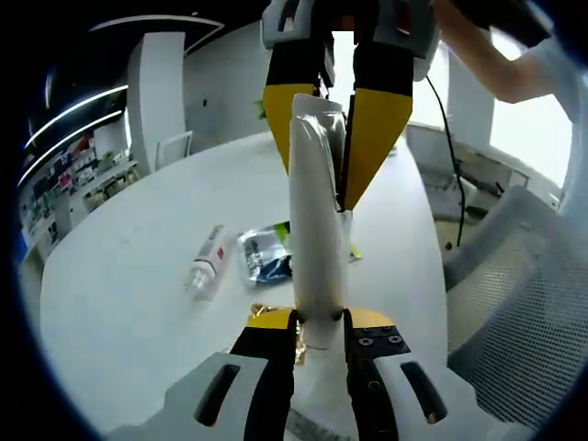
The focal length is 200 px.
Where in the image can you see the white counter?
(129, 295)

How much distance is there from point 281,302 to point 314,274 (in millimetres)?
144

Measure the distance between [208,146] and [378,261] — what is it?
10.451 ft

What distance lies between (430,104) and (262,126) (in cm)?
209.5

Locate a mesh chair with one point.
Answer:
[514,303]

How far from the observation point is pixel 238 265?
0.815 feet

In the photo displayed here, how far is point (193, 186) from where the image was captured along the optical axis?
0.49 m

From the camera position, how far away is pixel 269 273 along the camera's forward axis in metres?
0.23

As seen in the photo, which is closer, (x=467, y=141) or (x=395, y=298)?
(x=395, y=298)

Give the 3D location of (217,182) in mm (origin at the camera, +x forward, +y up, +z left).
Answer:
(512, 129, 283)

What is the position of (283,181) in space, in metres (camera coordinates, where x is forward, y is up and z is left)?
(0.495, 0.117, 0.079)

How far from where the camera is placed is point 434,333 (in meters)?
0.16

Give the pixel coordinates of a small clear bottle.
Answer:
(208, 262)

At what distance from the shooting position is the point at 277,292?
0.21m

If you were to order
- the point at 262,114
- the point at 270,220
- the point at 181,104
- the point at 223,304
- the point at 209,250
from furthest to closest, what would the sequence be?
the point at 181,104, the point at 262,114, the point at 270,220, the point at 209,250, the point at 223,304

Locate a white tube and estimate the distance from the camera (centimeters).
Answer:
(317, 229), 6.9 centimeters

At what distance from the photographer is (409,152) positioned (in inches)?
35.38

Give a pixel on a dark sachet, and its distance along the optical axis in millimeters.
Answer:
(266, 257), 257 millimeters

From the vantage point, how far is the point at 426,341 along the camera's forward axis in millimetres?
151

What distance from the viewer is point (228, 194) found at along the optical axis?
0.44m

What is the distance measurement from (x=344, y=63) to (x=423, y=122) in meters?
1.12

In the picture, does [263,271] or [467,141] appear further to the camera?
[467,141]
